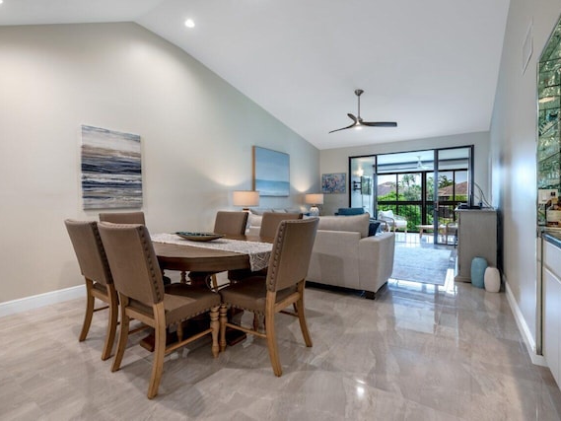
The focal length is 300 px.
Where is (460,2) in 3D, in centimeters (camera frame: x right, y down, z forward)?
(189, -218, 314)

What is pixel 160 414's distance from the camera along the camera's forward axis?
147 centimetres

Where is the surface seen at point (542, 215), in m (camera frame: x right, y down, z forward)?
(1.64, 0.03, 1.89)

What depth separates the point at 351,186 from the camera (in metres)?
8.12

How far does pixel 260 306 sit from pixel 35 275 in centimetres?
267

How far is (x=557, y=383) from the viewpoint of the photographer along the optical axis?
1.64 meters

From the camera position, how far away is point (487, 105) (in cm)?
534

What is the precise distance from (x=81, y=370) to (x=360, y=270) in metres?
2.53

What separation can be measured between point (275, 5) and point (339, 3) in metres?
0.74

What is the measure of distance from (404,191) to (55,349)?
395 inches

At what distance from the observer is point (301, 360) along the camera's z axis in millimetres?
1958

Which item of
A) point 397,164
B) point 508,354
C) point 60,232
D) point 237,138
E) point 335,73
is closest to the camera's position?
point 508,354

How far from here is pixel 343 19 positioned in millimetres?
3555

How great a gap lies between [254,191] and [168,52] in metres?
2.52

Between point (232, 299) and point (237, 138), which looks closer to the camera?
point (232, 299)

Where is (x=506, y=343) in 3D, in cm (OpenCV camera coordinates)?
(165, 97, 220)

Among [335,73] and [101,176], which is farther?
[335,73]

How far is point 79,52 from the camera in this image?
10.9ft

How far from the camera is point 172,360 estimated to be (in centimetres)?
197

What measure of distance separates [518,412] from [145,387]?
1.96 meters

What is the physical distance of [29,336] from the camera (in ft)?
7.71

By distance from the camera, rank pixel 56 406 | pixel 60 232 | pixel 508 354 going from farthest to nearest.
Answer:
1. pixel 60 232
2. pixel 508 354
3. pixel 56 406

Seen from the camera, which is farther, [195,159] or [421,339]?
[195,159]
